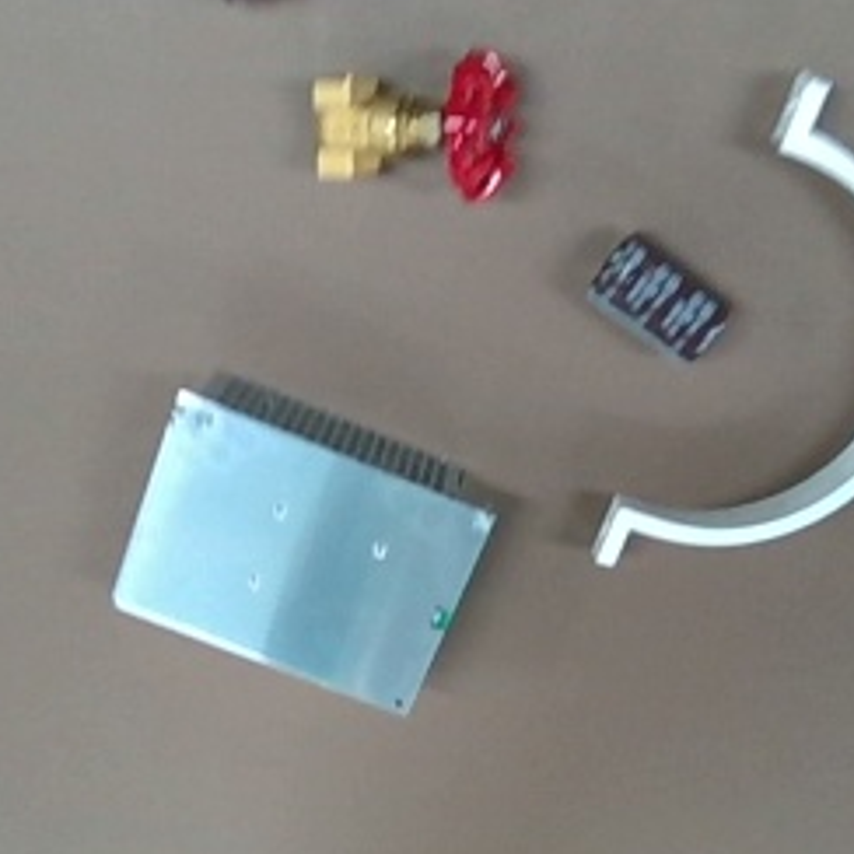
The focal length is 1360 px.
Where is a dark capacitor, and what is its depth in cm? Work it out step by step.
Pixel: (666, 299)
Edges: (603, 259), (717, 340)
Apparent span = √((717 − 603)² + (340 − 259)²) = 140 px
Physical span ≈ 5.2 cm
Distance from the camera = focal length × physical span / apparent span = 1360 × 5.2 / 140 = 50.5 cm
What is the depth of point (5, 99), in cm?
51.7
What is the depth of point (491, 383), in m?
0.543
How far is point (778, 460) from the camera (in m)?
0.545
